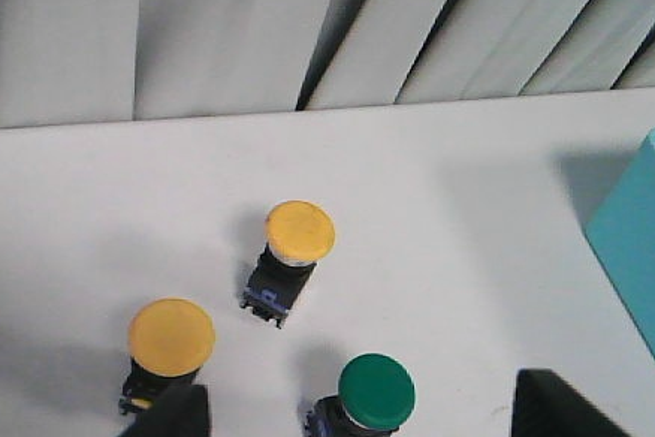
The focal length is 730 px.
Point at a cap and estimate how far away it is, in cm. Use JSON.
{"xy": [171, 335], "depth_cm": 33.7}
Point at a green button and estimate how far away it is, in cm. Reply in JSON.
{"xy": [377, 395], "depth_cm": 34.4}
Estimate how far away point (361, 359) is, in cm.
35.3
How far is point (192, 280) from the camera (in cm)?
44.3
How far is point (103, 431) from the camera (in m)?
0.379
